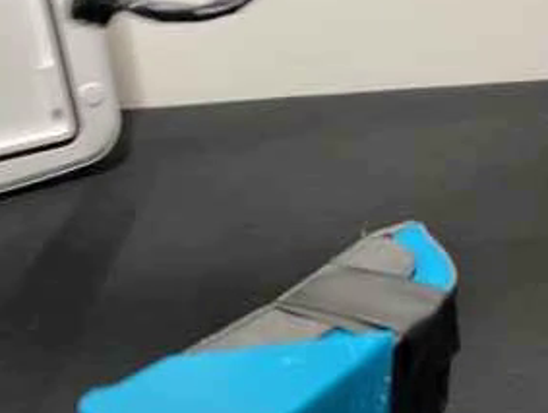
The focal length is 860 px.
| point (62, 324) depth from viewpoint | 45.7 centimetres |
| point (293, 103) depth from viewpoint | 71.8 centimetres |
| point (448, 163) depth from viewpoint | 57.7 centimetres |
